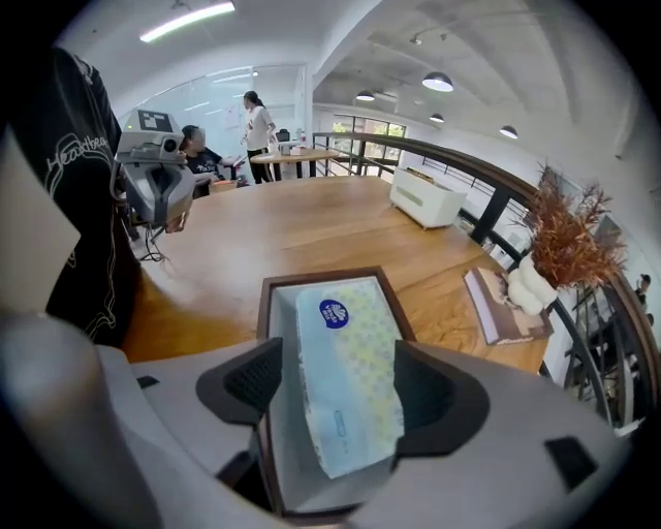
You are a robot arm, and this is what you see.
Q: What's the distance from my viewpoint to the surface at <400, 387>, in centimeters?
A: It's 6.8 centimeters away.
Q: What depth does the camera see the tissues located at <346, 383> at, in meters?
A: Roughly 0.098 meters from the viewpoint.
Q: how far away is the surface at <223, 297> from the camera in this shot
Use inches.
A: Roughly 9.8 inches from the viewpoint.
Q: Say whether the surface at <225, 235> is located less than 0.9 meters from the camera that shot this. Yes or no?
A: Yes
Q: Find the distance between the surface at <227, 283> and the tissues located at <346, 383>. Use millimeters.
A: roughly 278 millimeters
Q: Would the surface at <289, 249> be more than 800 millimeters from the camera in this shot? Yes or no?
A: No
